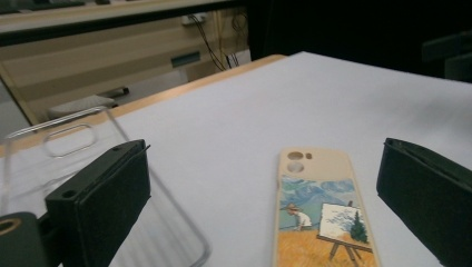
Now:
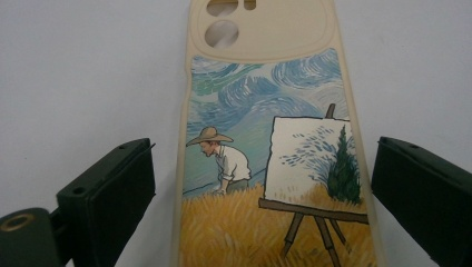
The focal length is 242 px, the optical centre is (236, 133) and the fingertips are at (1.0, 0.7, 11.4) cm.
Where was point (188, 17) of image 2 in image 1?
[278, 159]
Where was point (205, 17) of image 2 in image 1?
[287, 160]
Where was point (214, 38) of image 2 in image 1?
[291, 169]
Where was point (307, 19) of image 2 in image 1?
[337, 165]
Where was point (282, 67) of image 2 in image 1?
[325, 183]
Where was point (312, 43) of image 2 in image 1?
[340, 175]
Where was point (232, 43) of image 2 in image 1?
[301, 171]
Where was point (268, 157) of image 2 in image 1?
[320, 218]
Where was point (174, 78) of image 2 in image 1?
[269, 184]
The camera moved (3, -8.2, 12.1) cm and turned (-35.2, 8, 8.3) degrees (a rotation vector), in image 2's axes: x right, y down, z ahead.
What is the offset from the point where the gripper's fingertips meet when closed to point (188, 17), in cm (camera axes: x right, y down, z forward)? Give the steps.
In image 1: (278, 159)
Lens distortion: small
Without the rotation = (278, 159) rotated by (35.2, -8, -8.3) degrees = (238, -5)
Parallax in x = 238 − 188 = 50 px
Pixels from centre = 238 − 236 = 2 px
Depth = (focal length × move right − pixels from centre × move ahead) / parallax = (242 × 3 − 2 × 12.1) / 50 = (726 − 24.2) / 50 = 701.8 / 50 = 14.0 cm
Right of the camera = (x − centre x) × depth / focal length = (188 − 236) × 14.0 / 242 = -2.8 cm
Down from the camera = (y − centre y) × depth / focal length = (17 − 133) × 14.0 / 242 = -6.7 cm
Offset = (right, down, depth) − fingertips = (-2.8, -6.7, 14.0) − (1.0, 0.7, 11.4) = (-3.8, -7.4, 2.6) cm
If I closed now, would that point be between the fingertips? no
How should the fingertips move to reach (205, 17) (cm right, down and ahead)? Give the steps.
In image 1: (287, 160)
Lens distortion: small
Without the rotation = (287, 160) rotated by (35.2, -8, -8.3) degrees = (248, -5)
Parallax in x = 248 − 205 = 43 px
Pixels from centre = 248 − 236 = 12 px
Depth = (focal length × move right − pixels from centre × move ahead) / parallax = (242 × 3 − 12 × 12.1) / 43 = (726 − 145.2) / 43 = 580.8 / 43 = 13.5 cm
Right of the camera = (x − centre x) × depth / focal length = (205 − 236) × 13.5 / 242 = -1.7 cm
Down from the camera = (y − centre y) × depth / focal length = (17 − 133) × 13.5 / 242 = -6.5 cm
Offset = (right, down, depth) − fingertips = (-1.7, -6.5, 13.5) − (1.0, 0.7, 11.4) = (-2.7, -7.2, 2.1) cm
If I closed now, would that point be between the fingertips? no
